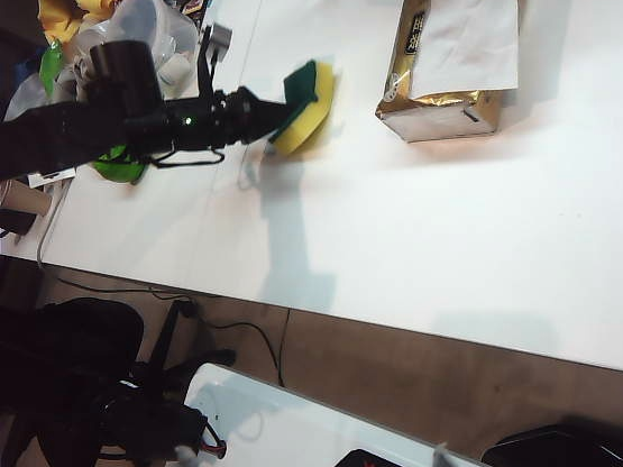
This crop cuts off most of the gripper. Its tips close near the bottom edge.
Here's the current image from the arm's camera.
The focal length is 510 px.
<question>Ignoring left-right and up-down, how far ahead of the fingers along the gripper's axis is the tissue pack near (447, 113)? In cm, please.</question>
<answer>About 35.7 centimetres</answer>
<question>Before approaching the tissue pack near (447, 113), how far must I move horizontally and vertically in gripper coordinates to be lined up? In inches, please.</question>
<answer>Right by 2.7 inches and down by 1.4 inches</answer>
